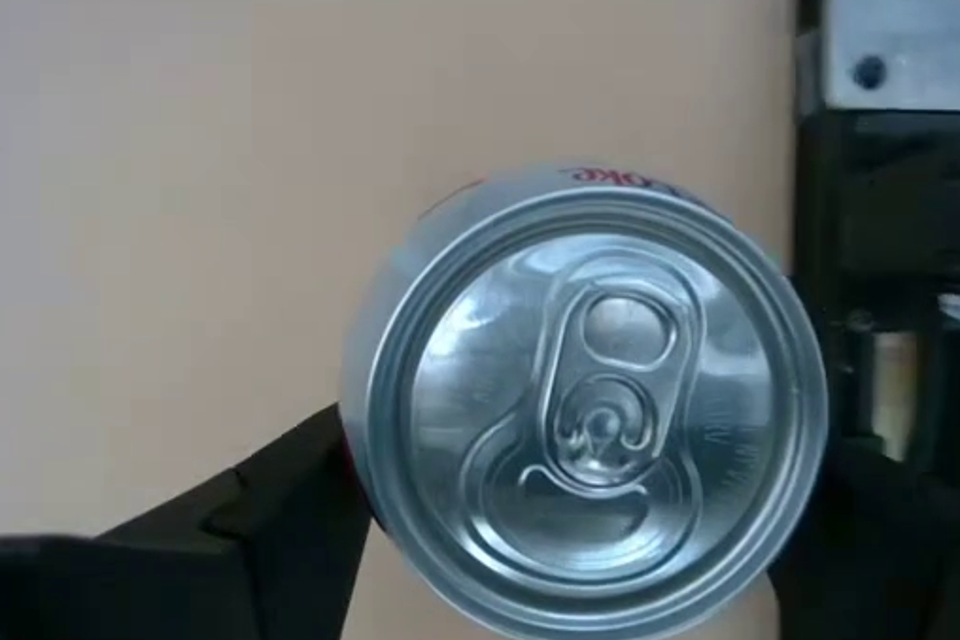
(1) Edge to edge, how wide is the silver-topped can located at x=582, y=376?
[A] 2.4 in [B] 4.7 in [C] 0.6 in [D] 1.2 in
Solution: [A]
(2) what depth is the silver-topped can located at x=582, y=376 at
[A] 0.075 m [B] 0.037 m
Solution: [A]
